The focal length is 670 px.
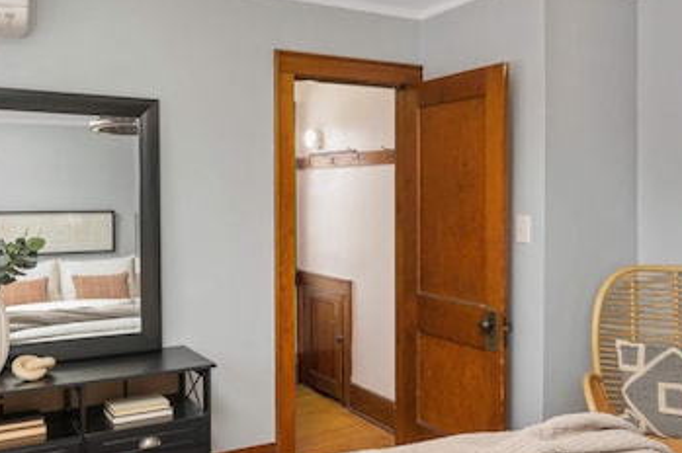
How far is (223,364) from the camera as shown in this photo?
318cm

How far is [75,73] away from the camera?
2780 millimetres

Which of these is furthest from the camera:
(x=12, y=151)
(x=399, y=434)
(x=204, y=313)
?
(x=399, y=434)

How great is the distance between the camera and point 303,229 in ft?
16.8

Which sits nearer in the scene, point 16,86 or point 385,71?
point 16,86

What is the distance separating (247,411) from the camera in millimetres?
3244

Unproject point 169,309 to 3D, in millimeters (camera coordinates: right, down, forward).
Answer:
(-784, 375, 3010)

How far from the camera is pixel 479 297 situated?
319 cm

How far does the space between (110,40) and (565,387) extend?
102 inches

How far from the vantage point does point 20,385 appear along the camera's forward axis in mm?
2361

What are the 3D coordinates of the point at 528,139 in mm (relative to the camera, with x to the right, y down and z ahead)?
(858, -403, 3128)

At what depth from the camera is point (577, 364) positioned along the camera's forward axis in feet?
10.5

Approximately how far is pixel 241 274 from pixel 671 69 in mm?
2291

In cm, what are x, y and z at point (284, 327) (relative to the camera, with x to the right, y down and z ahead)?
(-29, 50, 333)

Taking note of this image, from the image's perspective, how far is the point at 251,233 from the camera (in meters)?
3.24

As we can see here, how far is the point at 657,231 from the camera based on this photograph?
3371mm

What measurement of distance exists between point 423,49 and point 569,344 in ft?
5.70

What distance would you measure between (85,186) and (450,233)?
1749 millimetres

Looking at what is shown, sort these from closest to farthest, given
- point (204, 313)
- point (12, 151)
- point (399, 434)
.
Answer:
point (12, 151)
point (204, 313)
point (399, 434)

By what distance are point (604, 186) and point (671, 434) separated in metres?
1.13

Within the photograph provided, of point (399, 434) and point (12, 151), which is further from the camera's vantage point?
point (399, 434)

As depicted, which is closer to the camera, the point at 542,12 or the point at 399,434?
the point at 542,12

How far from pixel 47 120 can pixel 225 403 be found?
153 centimetres
